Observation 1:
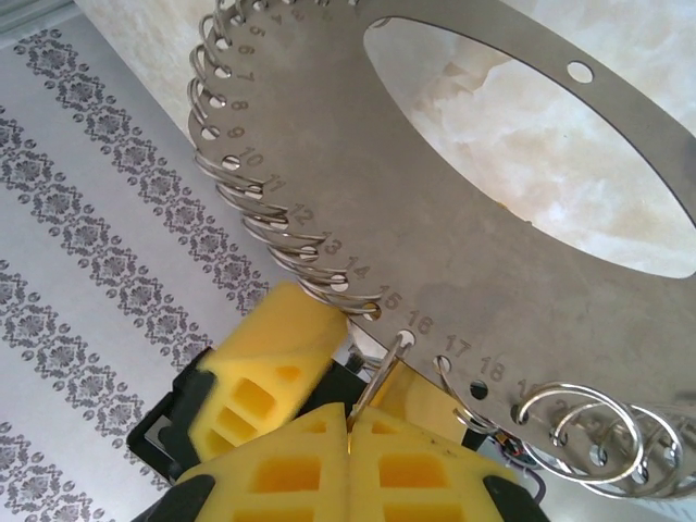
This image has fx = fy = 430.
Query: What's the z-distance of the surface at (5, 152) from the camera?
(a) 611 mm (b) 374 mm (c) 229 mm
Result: a
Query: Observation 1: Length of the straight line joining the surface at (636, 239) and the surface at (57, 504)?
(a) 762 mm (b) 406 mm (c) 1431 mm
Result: a
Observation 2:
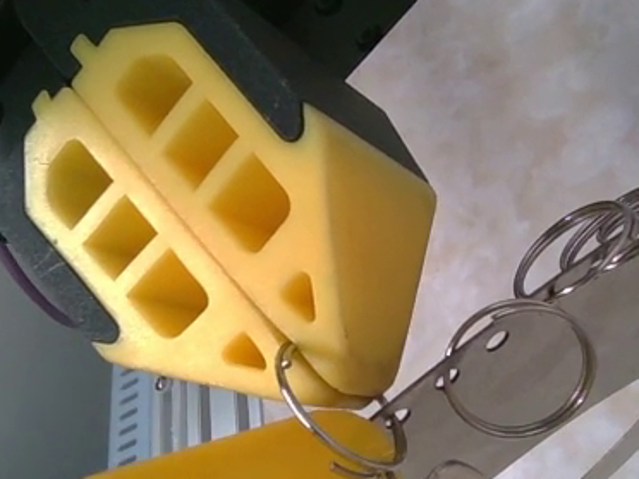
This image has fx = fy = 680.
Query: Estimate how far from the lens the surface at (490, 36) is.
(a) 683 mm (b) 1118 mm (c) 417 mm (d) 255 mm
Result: c
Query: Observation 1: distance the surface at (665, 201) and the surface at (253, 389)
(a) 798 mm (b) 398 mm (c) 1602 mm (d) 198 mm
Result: d
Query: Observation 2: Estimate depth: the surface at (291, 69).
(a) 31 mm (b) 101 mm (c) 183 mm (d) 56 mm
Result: b
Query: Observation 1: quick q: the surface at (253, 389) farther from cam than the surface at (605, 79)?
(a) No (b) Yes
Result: a
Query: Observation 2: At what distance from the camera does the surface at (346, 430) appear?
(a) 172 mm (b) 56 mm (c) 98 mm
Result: c
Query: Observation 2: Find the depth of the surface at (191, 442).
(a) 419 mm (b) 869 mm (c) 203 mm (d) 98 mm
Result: a
